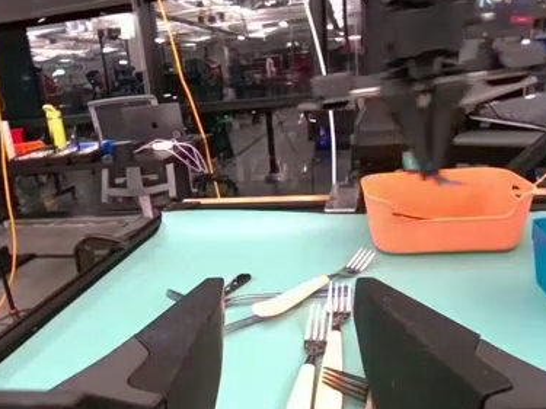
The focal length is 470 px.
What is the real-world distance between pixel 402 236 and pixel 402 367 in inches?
21.26

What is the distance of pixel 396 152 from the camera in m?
0.72

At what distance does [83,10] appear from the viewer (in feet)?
11.13

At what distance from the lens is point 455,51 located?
1.222 feet

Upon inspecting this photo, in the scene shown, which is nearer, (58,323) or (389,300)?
(389,300)

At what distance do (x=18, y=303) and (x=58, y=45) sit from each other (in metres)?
2.02

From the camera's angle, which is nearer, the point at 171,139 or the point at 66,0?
the point at 171,139

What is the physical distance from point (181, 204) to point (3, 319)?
1891 millimetres

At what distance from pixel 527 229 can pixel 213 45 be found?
3225 millimetres

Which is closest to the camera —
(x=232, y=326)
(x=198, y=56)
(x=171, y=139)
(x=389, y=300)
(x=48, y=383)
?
(x=389, y=300)

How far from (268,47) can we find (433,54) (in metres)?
3.33

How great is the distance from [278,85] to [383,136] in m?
2.98

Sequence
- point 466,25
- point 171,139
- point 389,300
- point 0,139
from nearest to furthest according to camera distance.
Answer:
1. point 389,300
2. point 466,25
3. point 0,139
4. point 171,139

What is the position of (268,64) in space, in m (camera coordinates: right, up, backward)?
(-0.039, 1.046, -3.557)

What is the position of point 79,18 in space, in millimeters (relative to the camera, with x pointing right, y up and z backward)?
(-1437, 1380, -3420)

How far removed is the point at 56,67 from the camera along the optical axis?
3481mm

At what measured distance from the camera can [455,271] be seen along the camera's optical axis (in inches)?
22.05

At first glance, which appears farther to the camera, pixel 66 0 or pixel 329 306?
pixel 66 0

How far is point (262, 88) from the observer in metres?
3.59

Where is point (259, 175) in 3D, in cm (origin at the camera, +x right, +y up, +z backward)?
(-10.9, 22.6, -370.9)

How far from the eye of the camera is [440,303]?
1.613 ft

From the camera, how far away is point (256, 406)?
357 millimetres

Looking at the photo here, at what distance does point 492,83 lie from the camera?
1.346ft
